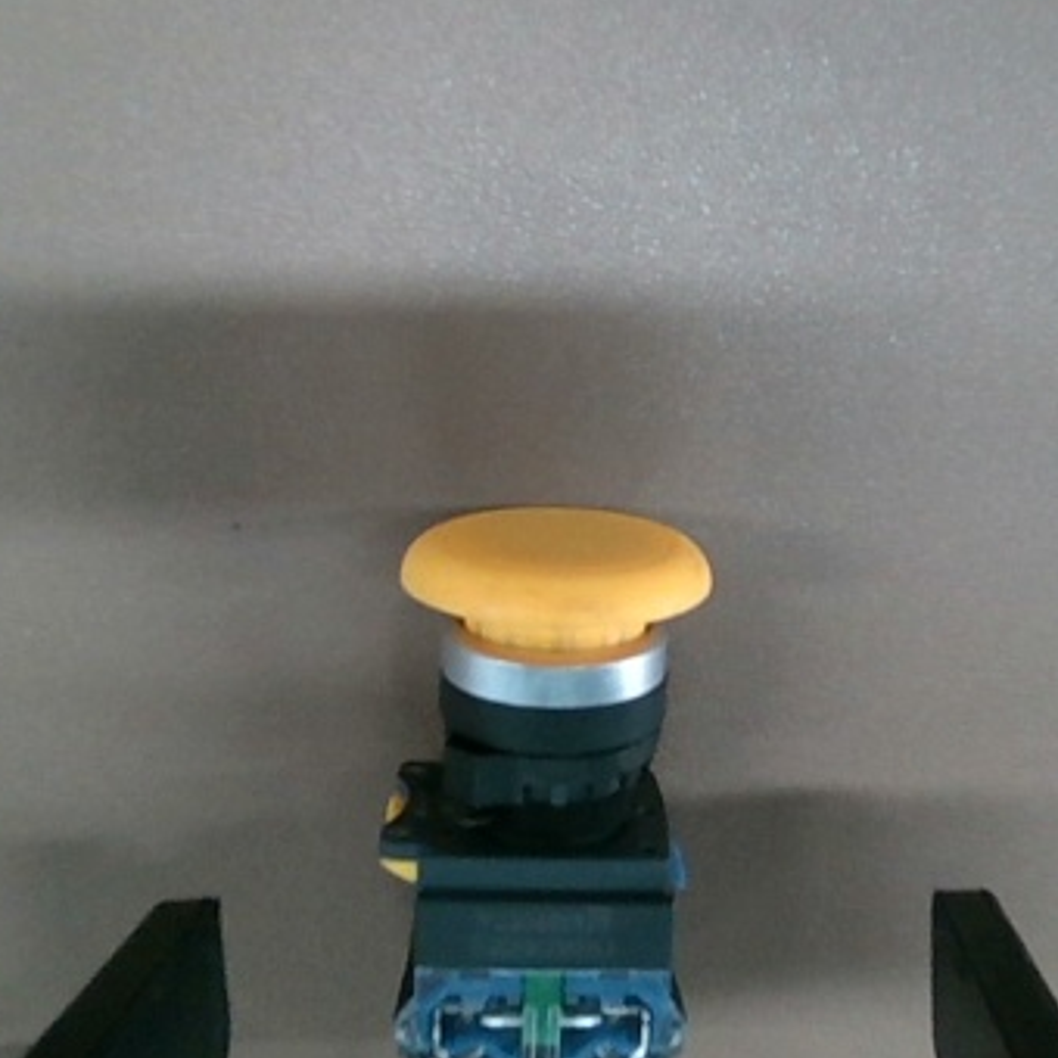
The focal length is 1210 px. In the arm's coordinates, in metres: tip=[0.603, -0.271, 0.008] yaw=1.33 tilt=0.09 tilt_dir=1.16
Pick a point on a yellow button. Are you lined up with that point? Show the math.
Yellow button: at (549, 801)
Spot straight below the gripper: (578, 916)
Offset right in the picture ≈ -0.004 m
Offset up in the picture ≈ 0.019 m
Picture right, in the arm's axes = (cos(yaw), sin(yaw)) = (cos(1.33), sin(1.33)) = (0.238, 0.971)
Picture up, in the arm's axes = (-sin(yaw), cos(yaw)) = (-0.971, 0.238)
Move = offset right × picture right + offset up × picture up = -0.004 × (0.238, 0.971) + 0.019 × (-0.971, 0.238) = (-0.019, 0.001) m
Target = tip + move = (0.603, -0.271) + (-0.019, 0.001) = (0.584, -0.270) m
Length of the move = √((-0.019)² + 0.001²) = 0.019 m
Lined up (within 0.02 m)? 0.019 < 0.02, so yes
